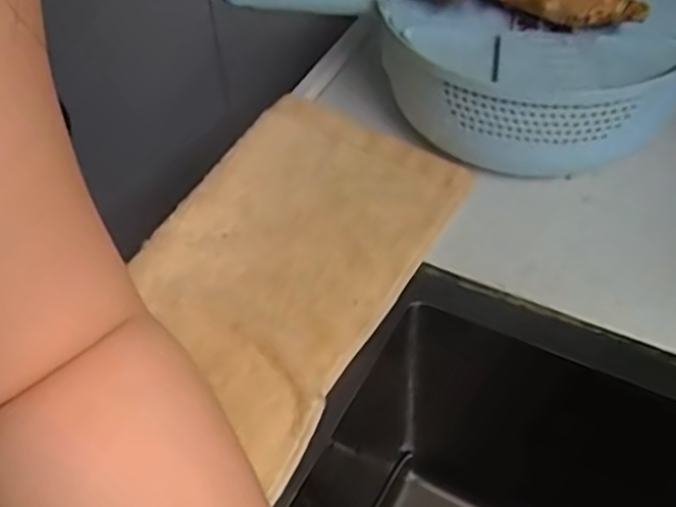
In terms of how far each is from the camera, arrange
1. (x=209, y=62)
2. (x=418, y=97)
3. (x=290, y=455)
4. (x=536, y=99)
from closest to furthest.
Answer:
(x=290, y=455) → (x=536, y=99) → (x=418, y=97) → (x=209, y=62)

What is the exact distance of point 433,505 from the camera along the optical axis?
1.724ft

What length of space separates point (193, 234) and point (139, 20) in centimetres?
41.5

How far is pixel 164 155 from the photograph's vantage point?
0.808 m

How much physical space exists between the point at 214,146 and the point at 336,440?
380mm

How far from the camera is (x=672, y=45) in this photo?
0.422 metres

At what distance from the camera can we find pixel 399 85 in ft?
1.540

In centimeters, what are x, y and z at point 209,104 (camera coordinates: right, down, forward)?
(-13.4, -15.3, 77.2)

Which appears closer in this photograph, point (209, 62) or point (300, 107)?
point (300, 107)

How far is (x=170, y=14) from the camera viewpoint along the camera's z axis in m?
0.749

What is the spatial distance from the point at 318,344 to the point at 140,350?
116 millimetres

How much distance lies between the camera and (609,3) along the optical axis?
416 mm

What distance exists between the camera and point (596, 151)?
0.437 metres

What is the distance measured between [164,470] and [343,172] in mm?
262

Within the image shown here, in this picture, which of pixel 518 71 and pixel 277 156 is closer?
pixel 518 71

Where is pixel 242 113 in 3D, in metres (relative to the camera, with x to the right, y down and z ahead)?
(-0.099, -0.141, 0.762)

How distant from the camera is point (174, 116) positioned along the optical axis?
2.592 ft

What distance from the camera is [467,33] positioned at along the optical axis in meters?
0.437

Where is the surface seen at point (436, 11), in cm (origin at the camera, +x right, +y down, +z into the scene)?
(5.7, -14.1, 45.0)

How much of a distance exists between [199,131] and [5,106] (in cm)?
56.3

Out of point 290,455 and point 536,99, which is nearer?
point 290,455

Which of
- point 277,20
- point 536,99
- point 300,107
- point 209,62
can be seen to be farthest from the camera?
point 209,62

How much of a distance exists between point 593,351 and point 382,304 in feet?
0.367
